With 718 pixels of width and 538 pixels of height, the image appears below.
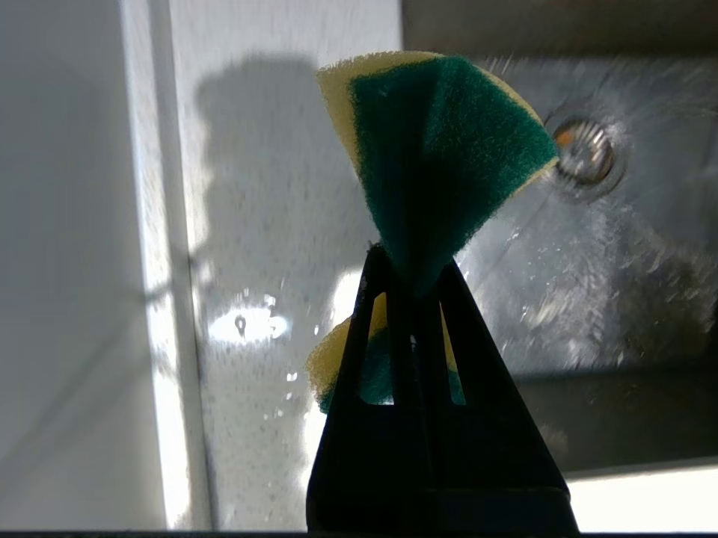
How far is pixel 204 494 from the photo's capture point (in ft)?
1.09

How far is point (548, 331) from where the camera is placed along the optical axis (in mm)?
567

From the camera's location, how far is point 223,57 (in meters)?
0.30

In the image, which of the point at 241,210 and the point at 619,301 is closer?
the point at 241,210

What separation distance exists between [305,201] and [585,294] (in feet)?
1.30

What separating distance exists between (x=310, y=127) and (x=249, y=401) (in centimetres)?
18.8

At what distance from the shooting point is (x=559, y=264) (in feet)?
1.86

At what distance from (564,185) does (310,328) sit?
38.1 centimetres

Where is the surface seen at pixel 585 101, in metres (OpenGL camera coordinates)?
(0.254, 0.187, -0.550)

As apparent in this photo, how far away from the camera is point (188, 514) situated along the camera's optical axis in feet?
0.99

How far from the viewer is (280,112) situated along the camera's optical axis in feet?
1.02

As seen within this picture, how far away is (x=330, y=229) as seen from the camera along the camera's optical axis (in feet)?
1.06

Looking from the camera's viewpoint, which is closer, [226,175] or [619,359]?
[226,175]

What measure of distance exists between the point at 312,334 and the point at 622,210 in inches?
16.81

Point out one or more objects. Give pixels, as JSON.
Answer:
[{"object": "folded green-and-yellow sponge", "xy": [437, 153]}]

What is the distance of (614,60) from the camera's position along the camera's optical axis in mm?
534

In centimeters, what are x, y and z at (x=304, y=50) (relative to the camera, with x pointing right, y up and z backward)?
(-3.4, 13.7, -31.0)
